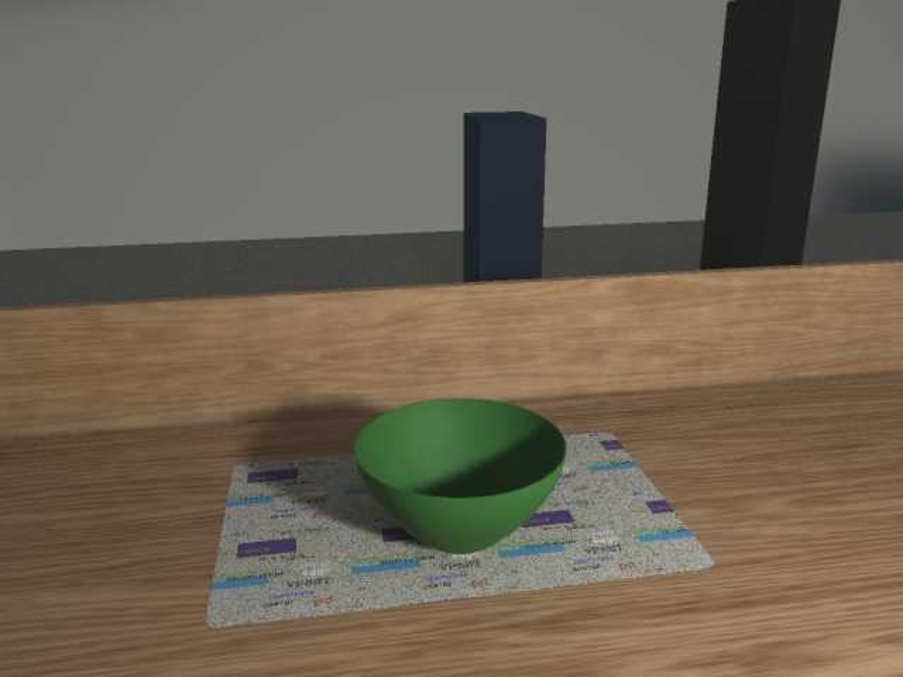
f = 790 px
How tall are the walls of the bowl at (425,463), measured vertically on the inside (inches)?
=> 4.6 inches
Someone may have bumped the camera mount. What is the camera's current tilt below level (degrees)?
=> 20°
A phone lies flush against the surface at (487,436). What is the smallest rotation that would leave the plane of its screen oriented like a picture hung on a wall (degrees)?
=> 27°
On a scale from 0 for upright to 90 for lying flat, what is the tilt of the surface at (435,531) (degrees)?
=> 31°
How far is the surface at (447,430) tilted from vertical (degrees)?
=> 26°
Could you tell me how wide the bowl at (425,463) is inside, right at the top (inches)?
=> 9.6 inches
